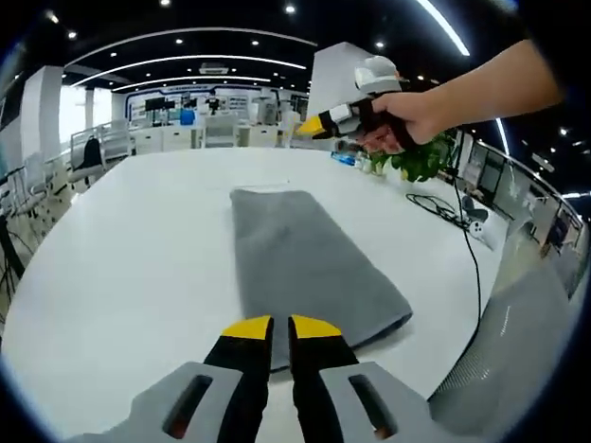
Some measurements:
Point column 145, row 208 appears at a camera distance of 354 mm.
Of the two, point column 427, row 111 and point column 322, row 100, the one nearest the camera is point column 427, row 111.
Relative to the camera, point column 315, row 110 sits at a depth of 3535 mm.
